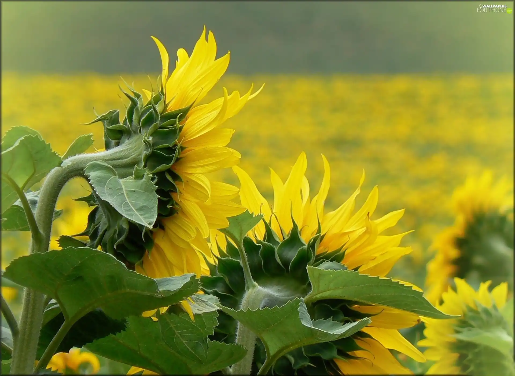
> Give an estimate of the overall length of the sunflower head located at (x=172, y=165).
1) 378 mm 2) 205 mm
2
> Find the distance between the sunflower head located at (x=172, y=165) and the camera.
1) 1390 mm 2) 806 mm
2
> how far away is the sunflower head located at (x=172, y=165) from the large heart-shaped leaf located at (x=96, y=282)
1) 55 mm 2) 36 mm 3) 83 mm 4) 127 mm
4
